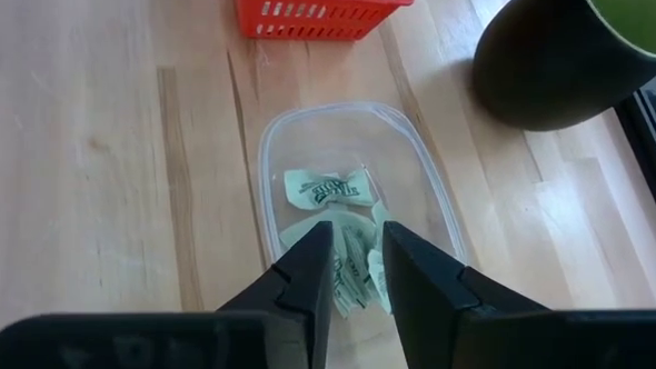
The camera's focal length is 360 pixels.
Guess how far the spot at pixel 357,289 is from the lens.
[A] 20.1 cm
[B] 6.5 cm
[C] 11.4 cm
[A] 20.1 cm
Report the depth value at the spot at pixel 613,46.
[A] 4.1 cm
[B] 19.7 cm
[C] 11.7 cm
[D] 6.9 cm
[B] 19.7 cm
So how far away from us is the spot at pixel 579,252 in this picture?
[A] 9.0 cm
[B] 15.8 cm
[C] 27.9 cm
[C] 27.9 cm
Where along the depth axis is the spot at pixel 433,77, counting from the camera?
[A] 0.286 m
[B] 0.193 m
[A] 0.286 m
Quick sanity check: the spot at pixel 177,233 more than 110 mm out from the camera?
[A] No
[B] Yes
[B] Yes
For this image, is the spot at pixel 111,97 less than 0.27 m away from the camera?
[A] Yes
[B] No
[A] Yes
